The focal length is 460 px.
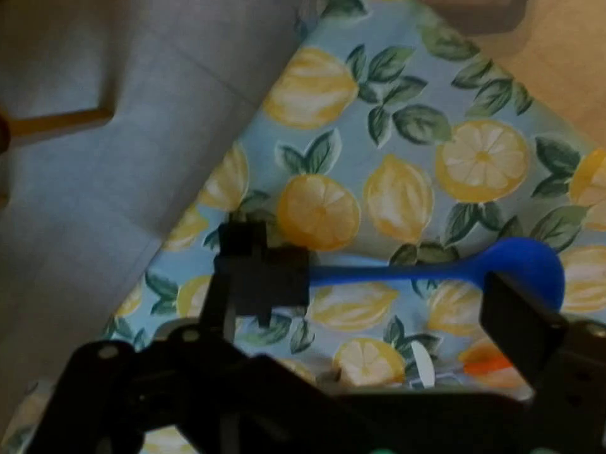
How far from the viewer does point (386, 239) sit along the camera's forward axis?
438 mm

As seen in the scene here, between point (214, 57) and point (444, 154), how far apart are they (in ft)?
2.748

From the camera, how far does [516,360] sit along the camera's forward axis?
143 mm

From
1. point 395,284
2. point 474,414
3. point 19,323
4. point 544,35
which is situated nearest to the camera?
point 474,414

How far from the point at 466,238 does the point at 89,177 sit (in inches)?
42.34

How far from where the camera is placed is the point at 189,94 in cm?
112.9

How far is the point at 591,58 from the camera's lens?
1.063 metres

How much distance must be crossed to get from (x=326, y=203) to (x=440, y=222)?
0.104 m

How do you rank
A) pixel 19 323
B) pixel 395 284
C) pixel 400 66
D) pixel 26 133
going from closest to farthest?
pixel 400 66 → pixel 395 284 → pixel 26 133 → pixel 19 323

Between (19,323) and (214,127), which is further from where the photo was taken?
(19,323)

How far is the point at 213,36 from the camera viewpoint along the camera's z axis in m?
1.083

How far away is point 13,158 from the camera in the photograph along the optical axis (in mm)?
1212

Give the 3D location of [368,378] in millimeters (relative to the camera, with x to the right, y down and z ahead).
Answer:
(69, 160, 491)

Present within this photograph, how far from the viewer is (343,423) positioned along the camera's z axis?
0.077 metres

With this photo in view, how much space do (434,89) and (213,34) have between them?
831mm

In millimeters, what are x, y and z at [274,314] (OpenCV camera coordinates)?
(-30, 92, 480)

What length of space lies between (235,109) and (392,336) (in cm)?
81.3

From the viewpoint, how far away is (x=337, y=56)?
39.1 cm

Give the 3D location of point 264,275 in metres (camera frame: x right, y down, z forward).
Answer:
(-0.033, 0.042, 0.400)

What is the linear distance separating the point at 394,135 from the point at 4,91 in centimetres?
116.4

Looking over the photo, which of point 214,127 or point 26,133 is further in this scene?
point 214,127

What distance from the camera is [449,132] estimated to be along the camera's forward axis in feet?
1.323
